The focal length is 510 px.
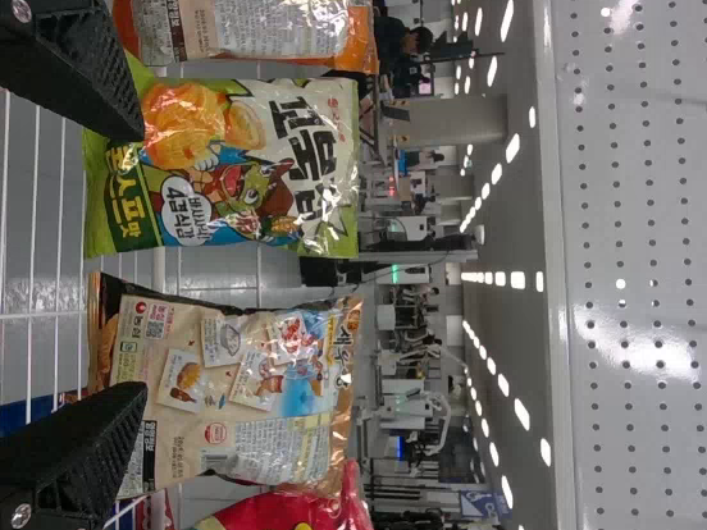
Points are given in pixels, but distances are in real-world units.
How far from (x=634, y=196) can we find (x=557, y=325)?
0.121 m

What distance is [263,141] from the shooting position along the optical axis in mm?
399

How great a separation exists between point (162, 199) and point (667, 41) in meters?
0.417

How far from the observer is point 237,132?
396 millimetres

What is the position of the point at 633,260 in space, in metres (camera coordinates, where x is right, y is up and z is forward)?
(0.223, 0.004, 0.404)

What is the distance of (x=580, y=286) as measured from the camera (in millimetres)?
409

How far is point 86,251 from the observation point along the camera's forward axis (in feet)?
1.189

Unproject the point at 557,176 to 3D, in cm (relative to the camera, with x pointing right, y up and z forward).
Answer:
(16.7, 7.3, 41.5)

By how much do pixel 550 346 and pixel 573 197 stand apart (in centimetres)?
12.2

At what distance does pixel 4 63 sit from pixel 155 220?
0.259 m

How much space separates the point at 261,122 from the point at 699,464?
428mm

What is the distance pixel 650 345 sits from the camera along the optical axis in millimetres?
398

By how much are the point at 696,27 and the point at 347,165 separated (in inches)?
11.85

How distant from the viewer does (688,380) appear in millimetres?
391

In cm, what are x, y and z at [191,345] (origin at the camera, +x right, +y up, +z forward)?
(-11.4, -5.6, 35.2)

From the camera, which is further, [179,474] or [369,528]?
[369,528]

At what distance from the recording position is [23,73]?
0.116 metres

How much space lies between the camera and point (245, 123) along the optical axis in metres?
0.398

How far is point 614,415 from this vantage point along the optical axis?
397 mm
